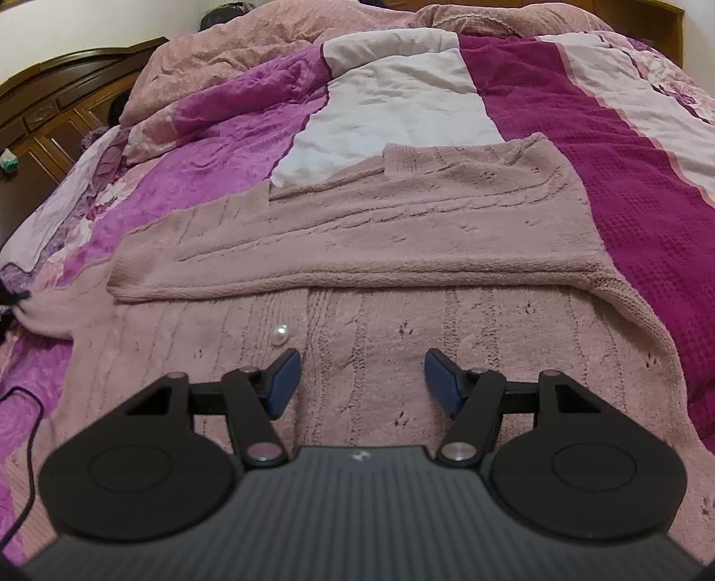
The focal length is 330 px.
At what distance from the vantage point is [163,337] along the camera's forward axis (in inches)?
8.82

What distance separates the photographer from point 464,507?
0.134ft

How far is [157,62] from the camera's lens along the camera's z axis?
0.859m

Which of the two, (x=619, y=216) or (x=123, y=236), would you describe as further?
(x=123, y=236)

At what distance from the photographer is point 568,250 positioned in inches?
6.77

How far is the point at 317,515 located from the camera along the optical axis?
0.133 ft

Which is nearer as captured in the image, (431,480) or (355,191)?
(431,480)

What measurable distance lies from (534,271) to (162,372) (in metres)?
0.251

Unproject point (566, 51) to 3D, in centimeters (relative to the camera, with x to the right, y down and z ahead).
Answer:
(35.2, -38.6, 39.6)

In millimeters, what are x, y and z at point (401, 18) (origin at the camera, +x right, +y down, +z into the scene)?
(146, -950, 966)

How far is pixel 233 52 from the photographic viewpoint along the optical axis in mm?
779

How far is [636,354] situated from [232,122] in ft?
2.431

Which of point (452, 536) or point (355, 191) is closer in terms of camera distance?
point (452, 536)

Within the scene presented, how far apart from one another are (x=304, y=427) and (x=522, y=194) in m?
0.225

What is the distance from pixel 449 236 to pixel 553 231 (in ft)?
0.238

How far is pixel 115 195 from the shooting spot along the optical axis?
1.930 feet

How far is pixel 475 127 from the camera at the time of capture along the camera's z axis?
1.172ft

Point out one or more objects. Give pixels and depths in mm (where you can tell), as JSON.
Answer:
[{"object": "cardigan", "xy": [380, 357], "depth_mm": 168}, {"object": "little pearl button", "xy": [279, 334], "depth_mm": 190}, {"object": "dark cable", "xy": [30, 451]}]
